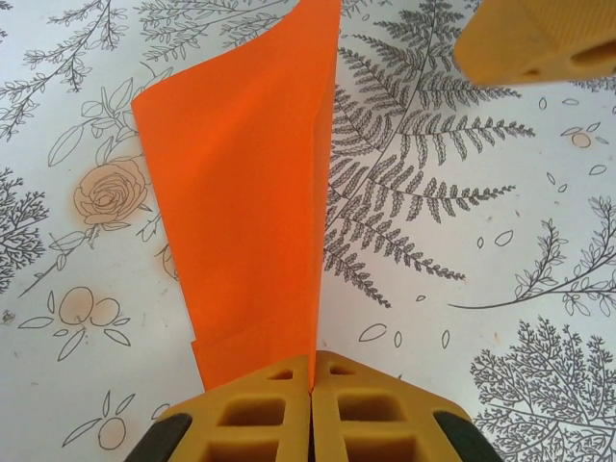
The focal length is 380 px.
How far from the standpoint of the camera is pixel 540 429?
112 millimetres

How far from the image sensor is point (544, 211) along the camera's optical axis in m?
0.14

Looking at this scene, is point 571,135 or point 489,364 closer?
point 489,364

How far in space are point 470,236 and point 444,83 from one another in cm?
7.1

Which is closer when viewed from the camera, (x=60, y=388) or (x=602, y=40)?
(x=602, y=40)

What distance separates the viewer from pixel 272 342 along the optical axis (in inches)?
4.65

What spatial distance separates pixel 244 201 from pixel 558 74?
0.323 ft

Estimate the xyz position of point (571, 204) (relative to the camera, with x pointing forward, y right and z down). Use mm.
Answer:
(141, 100, -10)

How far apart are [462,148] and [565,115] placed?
1.96 inches

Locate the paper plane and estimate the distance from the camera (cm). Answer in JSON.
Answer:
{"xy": [245, 202], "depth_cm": 13.4}

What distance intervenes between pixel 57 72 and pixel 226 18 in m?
0.08

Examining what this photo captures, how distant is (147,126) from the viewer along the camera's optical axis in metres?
0.15

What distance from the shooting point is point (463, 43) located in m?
0.11

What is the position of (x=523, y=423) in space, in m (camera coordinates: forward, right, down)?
(0.113, 0.066, 0.058)

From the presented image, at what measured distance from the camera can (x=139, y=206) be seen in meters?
0.14

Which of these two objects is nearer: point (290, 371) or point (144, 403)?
point (290, 371)

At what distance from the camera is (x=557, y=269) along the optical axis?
0.431ft

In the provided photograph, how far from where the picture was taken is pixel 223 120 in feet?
0.48
